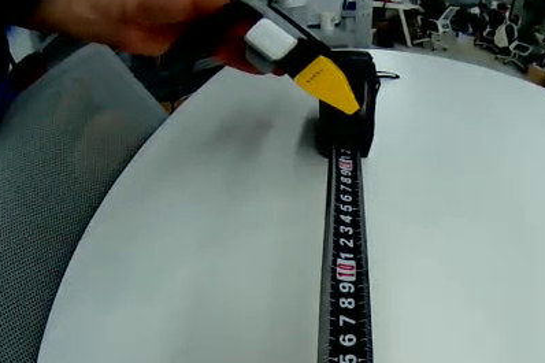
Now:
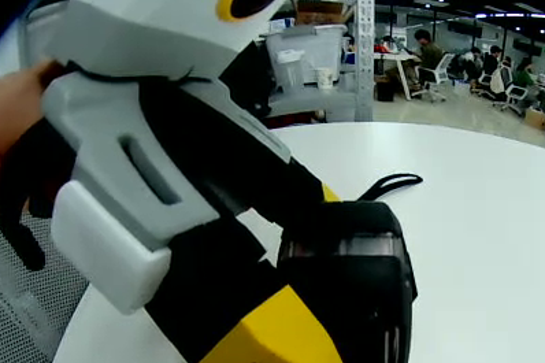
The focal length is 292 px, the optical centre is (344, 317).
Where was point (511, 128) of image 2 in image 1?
[510, 74]
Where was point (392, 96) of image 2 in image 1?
[392, 43]
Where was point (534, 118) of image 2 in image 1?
[537, 74]
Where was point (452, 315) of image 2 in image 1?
[410, 127]
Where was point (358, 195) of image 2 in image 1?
hidden
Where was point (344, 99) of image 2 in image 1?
[344, 38]
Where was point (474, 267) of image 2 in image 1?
[428, 114]
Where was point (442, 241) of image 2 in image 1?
[409, 103]
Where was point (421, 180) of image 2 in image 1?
[399, 78]
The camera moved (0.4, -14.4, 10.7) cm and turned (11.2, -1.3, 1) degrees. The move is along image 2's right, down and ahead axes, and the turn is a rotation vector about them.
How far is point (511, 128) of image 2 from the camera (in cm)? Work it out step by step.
Match in image 1: (510, 74)
Lens distortion: too large to triangulate
Estimated depth ≈ 290.7 cm
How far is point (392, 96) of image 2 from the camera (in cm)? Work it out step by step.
Match in image 1: (392, 43)
Lens distortion: too large to triangulate
Estimated depth ≈ 345.7 cm
